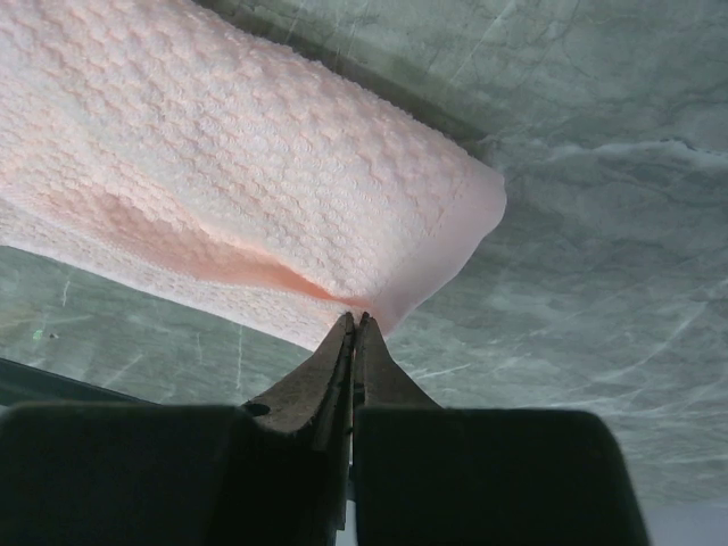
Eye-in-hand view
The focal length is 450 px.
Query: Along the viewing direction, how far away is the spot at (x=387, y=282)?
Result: Relative to the camera, the spot at (x=387, y=282) sits at a depth of 15.1 cm.
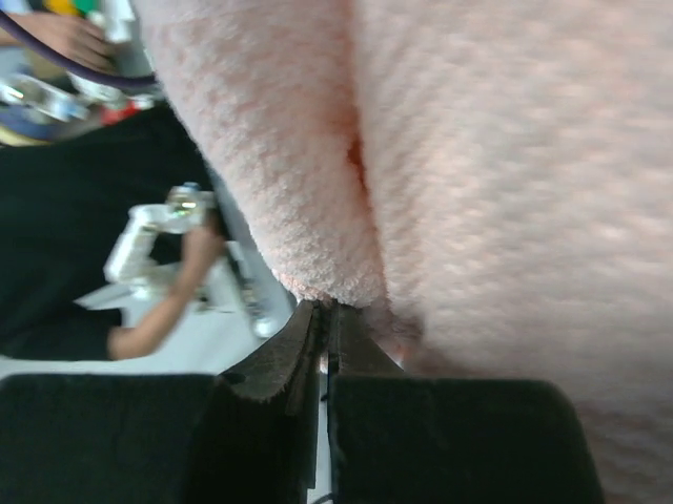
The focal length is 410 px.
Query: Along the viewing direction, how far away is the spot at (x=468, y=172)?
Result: Relative to the camera, the spot at (x=468, y=172) sits at a depth of 7.9 cm.
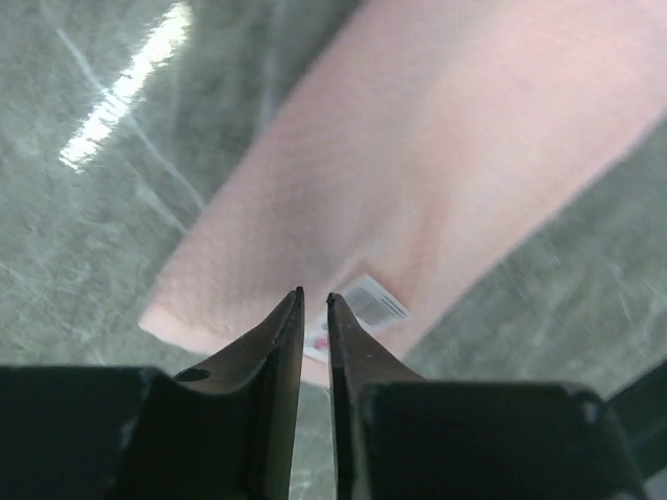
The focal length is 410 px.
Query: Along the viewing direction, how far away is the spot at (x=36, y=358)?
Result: Relative to the camera, the spot at (x=36, y=358) sits at a depth of 16.8 cm.
